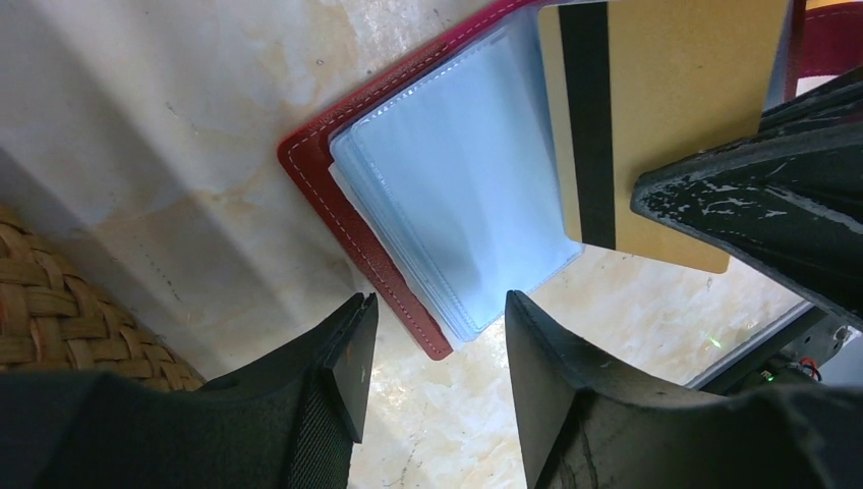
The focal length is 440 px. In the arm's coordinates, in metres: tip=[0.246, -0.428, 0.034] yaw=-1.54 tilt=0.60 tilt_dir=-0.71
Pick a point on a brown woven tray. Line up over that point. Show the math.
Brown woven tray: pixel (67, 331)
Going straight down, the gripper lands at: (432, 294)
Offset right in the image ≈ -0.093 m
Offset up in the image ≈ 0.024 m (measured parallel to the ground, though from here the point appears below the landing spot)
Image right, in the arm's axes = (cos(yaw), sin(yaw)) = (cos(-1.54), sin(-1.54)) = (0.031, -1.000)
Image up, in the arm's axes = (-sin(yaw), cos(yaw)) = (1.000, 0.031)
Move = offset right × image right + offset up × image up = -0.093 × (0.031, -1.000) + 0.024 × (1.000, 0.031) = (0.021, 0.094) m
Goal = tip + move = (0.246, -0.428) + (0.021, 0.094) = (0.267, -0.334) m
Length of the move = √(0.021² + 0.094²) = 0.096 m
Already lined up (within 0.02 m)? 0.096 ≥ 0.02, so no
